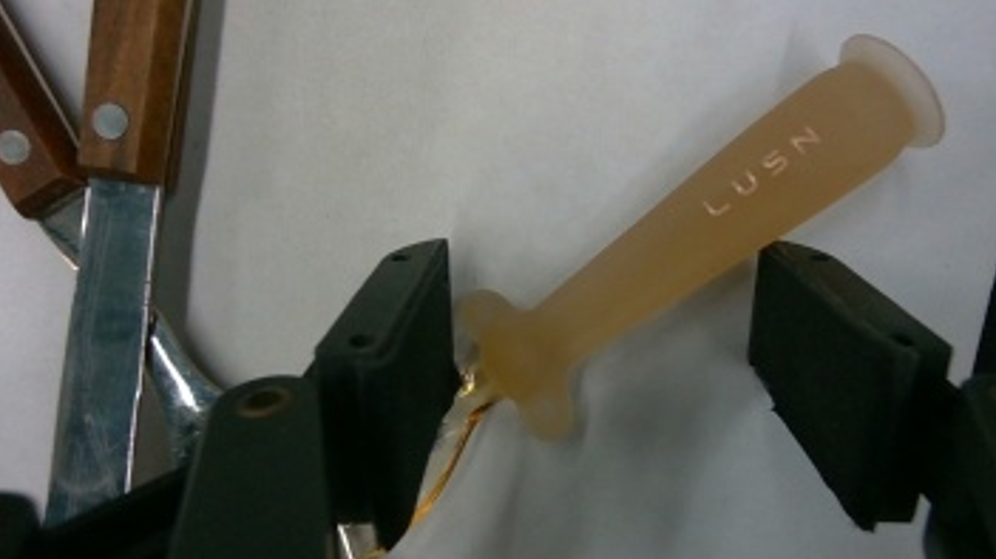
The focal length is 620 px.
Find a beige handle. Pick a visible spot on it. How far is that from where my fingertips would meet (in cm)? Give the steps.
Where the fingertips would meet: pixel (608, 282), depth ~ 11.4 cm
Beige handle: pixel (864, 112), depth ~ 9.3 cm
Ahead = object depth - fingertip depth = 9.3 - 11.4 = -2.1 cm
Right of the fingertips ~ 3.7 cm
Down from the fingertips ~ -2.7 cm
Distance = sqrt(ahead**2 + right**2 + down**2) = sqrt((-2.1)**2 + 3.7**2 + (-2.7)**2) = 5.0 cm
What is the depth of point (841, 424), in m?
0.07
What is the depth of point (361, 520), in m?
0.07
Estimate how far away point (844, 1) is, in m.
0.11
